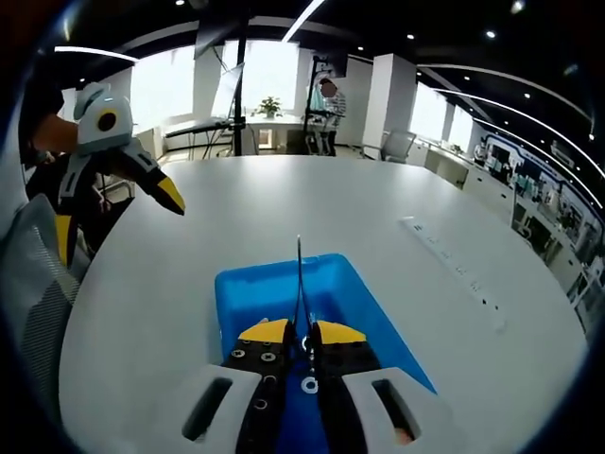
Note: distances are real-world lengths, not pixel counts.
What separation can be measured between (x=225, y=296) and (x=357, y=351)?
11.1 centimetres

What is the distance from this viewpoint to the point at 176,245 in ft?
0.81

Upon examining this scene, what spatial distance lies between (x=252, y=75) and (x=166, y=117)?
2.03 metres

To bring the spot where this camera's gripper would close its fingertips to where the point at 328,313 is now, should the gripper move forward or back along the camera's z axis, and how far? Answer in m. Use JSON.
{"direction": "forward", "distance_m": 0.064}

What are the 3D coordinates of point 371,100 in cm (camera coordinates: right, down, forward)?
(148.5, -283.0, 348.3)

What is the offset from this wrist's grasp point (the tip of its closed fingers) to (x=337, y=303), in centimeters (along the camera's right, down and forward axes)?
(3.1, 1.2, 7.0)

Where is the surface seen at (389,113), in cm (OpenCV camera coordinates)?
(175.9, -240.6, 327.9)

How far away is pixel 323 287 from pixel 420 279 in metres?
0.15

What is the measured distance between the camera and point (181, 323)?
156mm

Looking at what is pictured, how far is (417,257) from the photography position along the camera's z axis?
0.28m

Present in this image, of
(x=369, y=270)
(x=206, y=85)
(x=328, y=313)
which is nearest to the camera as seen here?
(x=328, y=313)

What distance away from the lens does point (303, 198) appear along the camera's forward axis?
1.320 ft

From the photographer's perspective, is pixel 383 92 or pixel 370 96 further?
pixel 370 96

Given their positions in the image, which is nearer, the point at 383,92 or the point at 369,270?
the point at 369,270

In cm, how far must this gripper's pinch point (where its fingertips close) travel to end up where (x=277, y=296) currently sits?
6.8

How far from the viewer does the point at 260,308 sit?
0.602ft

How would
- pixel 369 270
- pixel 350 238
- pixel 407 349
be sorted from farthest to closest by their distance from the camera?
pixel 350 238 > pixel 369 270 > pixel 407 349

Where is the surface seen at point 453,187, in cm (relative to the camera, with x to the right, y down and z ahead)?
(66.7, -19.4, 69.3)

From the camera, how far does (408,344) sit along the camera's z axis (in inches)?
6.37

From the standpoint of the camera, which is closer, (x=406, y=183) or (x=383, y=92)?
(x=406, y=183)

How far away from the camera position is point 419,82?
128.13 inches

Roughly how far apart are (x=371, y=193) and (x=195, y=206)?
0.40m

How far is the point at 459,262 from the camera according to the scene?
278 mm

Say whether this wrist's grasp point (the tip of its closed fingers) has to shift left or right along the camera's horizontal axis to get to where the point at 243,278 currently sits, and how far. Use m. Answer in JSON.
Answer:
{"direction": "left", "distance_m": 0.055}

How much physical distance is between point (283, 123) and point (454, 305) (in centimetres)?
219.6

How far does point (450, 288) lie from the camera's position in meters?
0.23

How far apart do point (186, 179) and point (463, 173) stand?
3.36 metres
